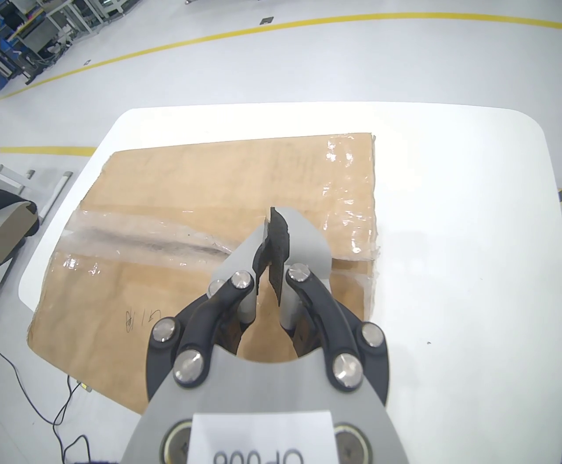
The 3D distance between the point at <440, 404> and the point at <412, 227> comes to 21 centimetres.
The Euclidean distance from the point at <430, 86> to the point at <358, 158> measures 145 centimetres.
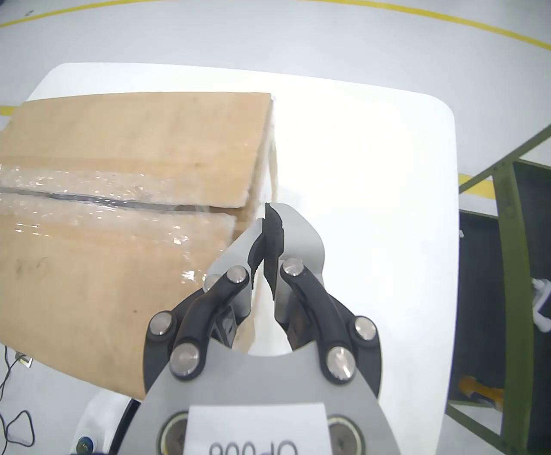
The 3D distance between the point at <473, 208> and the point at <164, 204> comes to 125 centimetres.
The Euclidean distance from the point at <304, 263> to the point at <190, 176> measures 11 centimetres.
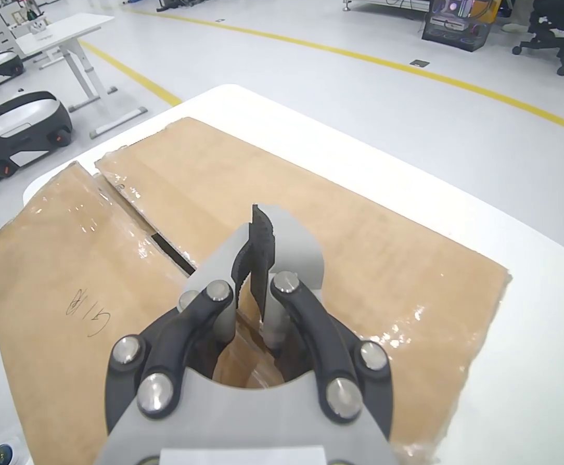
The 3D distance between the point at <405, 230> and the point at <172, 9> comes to 557 centimetres.
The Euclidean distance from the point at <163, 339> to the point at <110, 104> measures 261 centimetres.
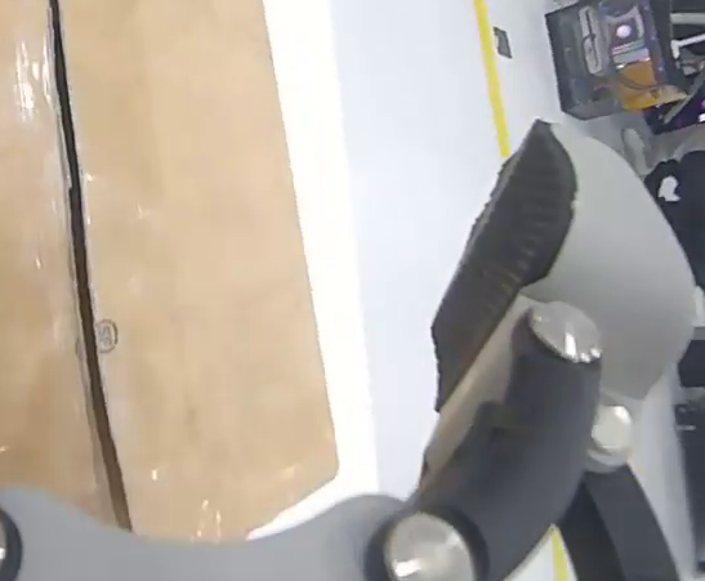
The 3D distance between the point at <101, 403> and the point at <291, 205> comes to 12 centimetres.
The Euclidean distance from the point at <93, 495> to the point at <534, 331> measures 16 centimetres.
